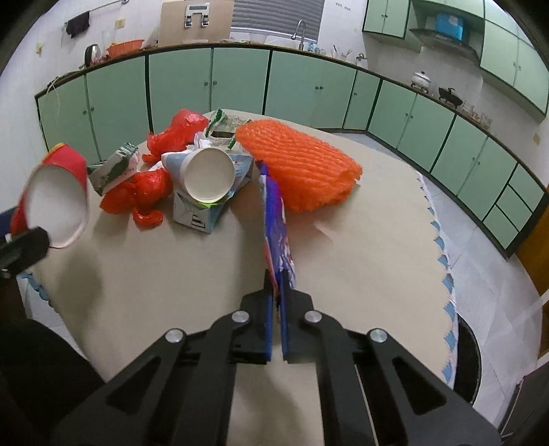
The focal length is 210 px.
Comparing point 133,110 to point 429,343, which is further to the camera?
point 133,110

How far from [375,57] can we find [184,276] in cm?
314.8

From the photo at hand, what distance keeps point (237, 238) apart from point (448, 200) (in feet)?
6.501

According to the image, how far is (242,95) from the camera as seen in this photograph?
4.226 feet

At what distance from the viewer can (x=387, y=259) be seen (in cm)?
20.1

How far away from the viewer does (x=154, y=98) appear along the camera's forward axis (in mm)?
998

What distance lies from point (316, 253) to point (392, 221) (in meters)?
0.128

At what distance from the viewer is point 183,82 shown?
102.5 centimetres

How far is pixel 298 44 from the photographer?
4.708 feet

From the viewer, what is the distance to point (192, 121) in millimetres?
243

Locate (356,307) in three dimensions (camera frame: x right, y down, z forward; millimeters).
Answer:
(68, 71, 160)

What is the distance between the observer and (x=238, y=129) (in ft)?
0.758

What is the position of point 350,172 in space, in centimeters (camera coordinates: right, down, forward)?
(7.3, -5.1, 19.5)

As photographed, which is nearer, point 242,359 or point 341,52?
point 242,359

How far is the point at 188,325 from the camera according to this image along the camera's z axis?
13.4 centimetres

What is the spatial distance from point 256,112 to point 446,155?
170.5 cm

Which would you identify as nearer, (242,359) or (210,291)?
(242,359)

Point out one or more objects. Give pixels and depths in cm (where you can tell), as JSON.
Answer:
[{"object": "orange foam net", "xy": [302, 164]}, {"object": "white paper cup", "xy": [208, 174], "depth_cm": 18.3}, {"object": "blue snack wrapper", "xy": [275, 212]}, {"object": "small carton", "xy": [202, 212], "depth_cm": 18.8}]
